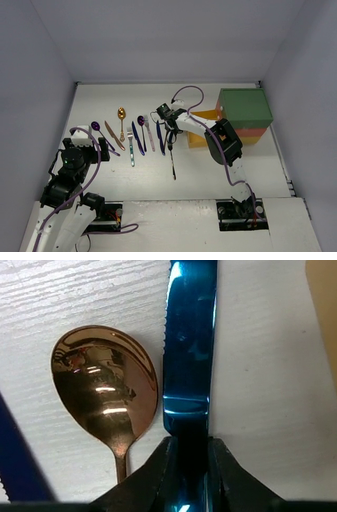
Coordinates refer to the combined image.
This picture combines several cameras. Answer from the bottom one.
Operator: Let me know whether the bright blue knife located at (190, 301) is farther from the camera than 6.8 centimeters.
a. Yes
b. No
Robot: a.
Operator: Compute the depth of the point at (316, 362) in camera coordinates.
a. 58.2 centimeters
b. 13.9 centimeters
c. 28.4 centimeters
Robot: b.
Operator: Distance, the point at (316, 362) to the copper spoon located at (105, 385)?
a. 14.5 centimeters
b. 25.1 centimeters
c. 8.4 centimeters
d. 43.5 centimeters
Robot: c.
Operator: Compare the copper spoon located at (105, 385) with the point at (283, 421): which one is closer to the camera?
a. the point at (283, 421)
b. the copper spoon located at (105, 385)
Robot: b.
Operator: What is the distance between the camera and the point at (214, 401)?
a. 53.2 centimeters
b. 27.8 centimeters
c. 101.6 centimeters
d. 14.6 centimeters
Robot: d.
